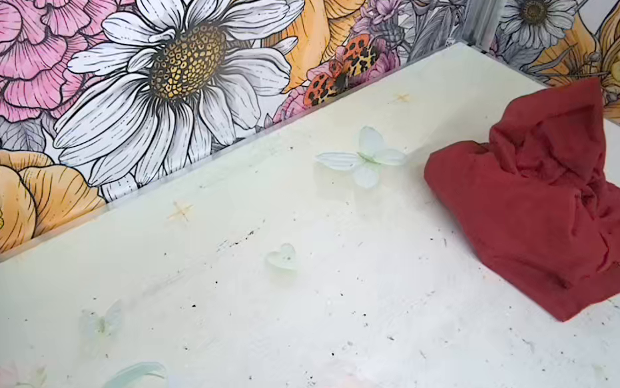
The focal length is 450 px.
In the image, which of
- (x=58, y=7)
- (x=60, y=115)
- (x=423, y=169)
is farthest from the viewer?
(x=423, y=169)

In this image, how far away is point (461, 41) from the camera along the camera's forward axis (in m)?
0.873

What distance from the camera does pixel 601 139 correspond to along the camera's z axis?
0.506 meters

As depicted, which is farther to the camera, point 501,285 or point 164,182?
point 164,182

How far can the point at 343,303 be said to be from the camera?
469 mm

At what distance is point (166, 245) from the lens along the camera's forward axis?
49.6 cm

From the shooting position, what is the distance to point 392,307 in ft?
1.552

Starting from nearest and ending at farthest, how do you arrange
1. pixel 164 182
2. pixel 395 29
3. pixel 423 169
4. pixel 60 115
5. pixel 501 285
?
pixel 60 115 → pixel 501 285 → pixel 164 182 → pixel 423 169 → pixel 395 29

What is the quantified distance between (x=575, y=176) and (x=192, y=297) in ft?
1.405

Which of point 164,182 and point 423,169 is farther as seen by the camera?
point 423,169

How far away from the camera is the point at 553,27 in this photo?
2.553ft

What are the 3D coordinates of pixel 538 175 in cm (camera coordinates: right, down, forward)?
(25.0, -2.2, 53.5)

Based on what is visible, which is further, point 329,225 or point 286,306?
point 329,225

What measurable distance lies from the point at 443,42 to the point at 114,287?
690mm

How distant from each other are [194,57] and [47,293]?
0.956 feet

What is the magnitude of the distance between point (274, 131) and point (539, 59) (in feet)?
1.633

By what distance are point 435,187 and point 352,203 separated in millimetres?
98

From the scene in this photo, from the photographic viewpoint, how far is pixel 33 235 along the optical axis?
509 millimetres

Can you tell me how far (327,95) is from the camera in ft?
2.358

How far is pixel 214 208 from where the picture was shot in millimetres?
536

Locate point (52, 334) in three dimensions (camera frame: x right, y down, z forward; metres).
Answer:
(-0.253, 0.128, 0.417)

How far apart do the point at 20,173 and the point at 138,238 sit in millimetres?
142

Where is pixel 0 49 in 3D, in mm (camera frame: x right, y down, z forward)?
(-284, -123, 373)
